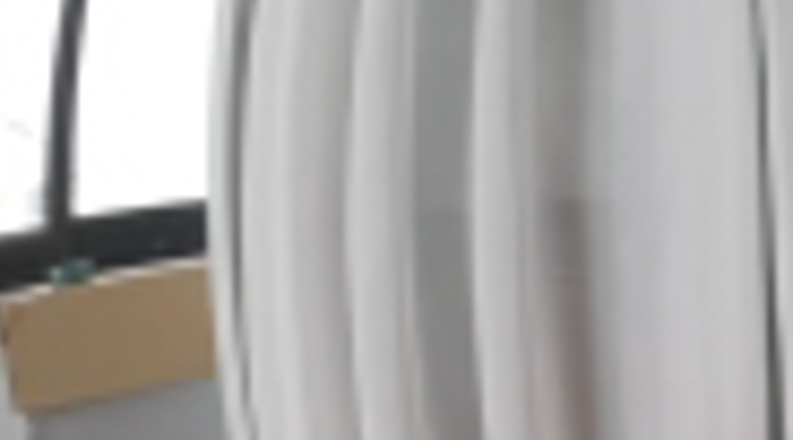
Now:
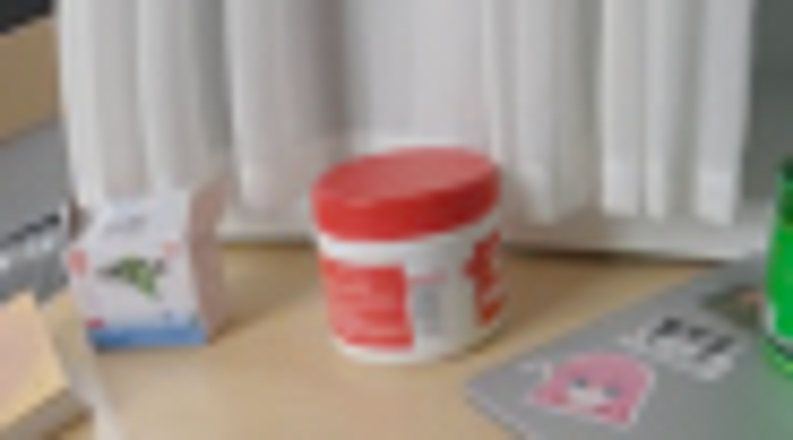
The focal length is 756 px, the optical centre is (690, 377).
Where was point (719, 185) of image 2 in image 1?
out of view
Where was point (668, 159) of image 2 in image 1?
out of view
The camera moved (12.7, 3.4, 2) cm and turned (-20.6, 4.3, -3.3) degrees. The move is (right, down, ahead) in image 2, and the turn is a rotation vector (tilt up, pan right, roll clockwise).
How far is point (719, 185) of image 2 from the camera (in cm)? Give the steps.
In image 1: out of view, so can't triangulate
Depth ≈ 39.8 cm
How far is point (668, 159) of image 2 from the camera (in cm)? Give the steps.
In image 1: out of view, so can't triangulate
Depth ≈ 38.5 cm
